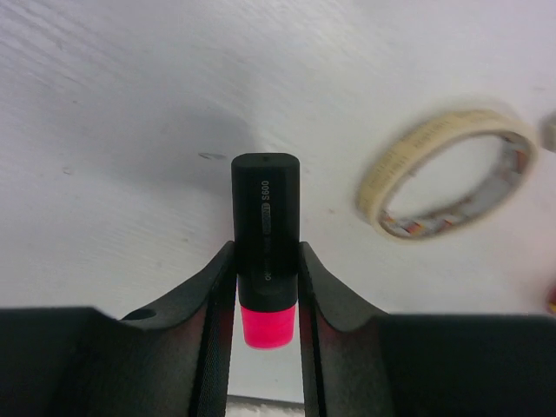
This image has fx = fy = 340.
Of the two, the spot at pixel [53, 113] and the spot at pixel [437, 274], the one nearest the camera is the spot at pixel [53, 113].
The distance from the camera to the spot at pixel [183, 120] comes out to 14.8 cm.
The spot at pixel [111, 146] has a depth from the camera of 14.7 cm.
